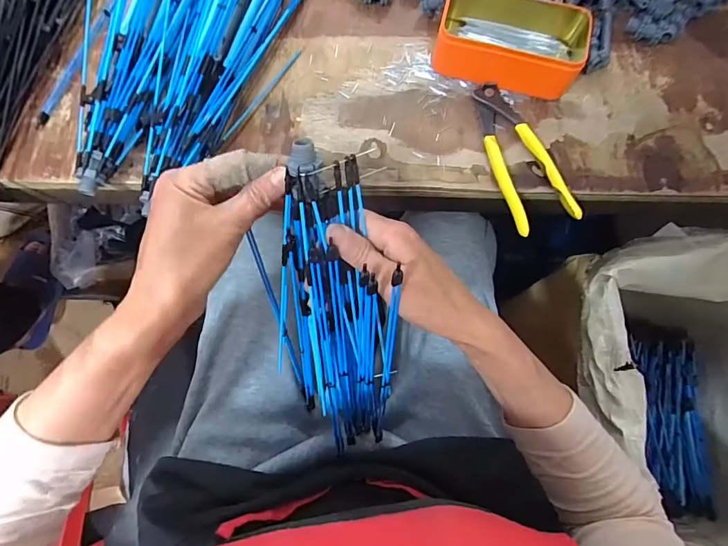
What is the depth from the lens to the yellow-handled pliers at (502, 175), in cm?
41.0
